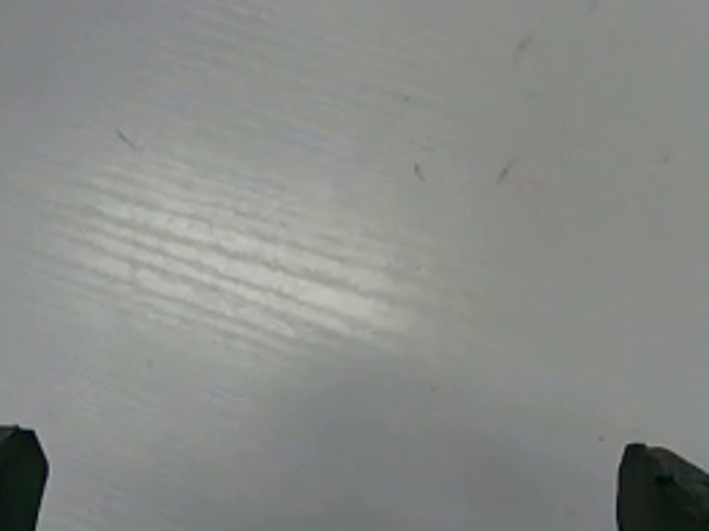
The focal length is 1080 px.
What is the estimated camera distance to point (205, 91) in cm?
33.4

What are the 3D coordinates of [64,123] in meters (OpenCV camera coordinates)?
(-0.089, -0.043, 0.333)

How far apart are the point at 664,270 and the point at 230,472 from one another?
147 millimetres

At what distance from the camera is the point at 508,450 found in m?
0.324

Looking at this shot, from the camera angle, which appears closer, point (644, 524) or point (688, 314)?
point (644, 524)

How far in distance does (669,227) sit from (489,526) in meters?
0.108

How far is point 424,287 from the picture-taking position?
0.329 meters

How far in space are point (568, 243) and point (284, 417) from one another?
0.102 metres

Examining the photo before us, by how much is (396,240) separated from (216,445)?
8.3cm

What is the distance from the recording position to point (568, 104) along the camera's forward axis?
0.334 metres

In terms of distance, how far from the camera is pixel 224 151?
0.332 metres

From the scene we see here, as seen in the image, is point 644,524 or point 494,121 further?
point 494,121

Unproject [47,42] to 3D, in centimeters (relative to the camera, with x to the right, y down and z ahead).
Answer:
(-9.4, -6.8, 33.5)

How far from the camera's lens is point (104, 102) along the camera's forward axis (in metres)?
0.333

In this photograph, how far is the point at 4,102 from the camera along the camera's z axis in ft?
1.094

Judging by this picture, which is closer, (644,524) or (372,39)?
(644,524)

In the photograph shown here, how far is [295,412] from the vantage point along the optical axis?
0.325 metres

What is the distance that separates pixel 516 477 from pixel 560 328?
48 millimetres

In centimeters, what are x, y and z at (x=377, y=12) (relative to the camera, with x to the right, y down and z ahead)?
(0.7, -7.8, 33.6)

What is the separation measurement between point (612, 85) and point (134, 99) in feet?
0.482

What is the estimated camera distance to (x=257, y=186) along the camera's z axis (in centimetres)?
33.1
